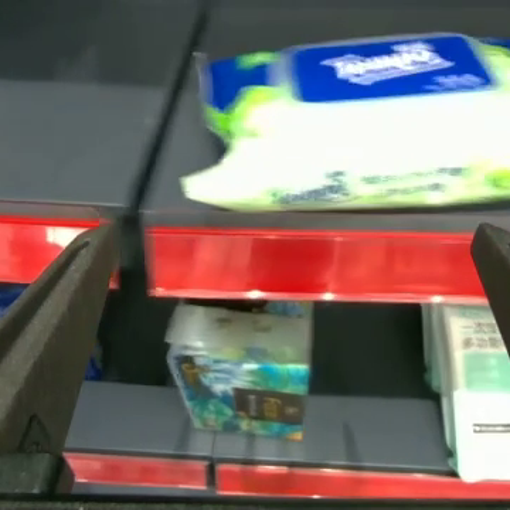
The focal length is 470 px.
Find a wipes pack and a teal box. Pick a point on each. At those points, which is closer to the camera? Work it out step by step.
Wipes pack: at (404, 121), depth ≈ 21.4 cm
Teal box: at (240, 352), depth ≈ 44.2 cm
Comparison: 21.4 < 44.2
Answer: wipes pack
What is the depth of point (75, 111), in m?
0.32
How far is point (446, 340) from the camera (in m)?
0.55
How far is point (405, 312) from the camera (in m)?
0.69
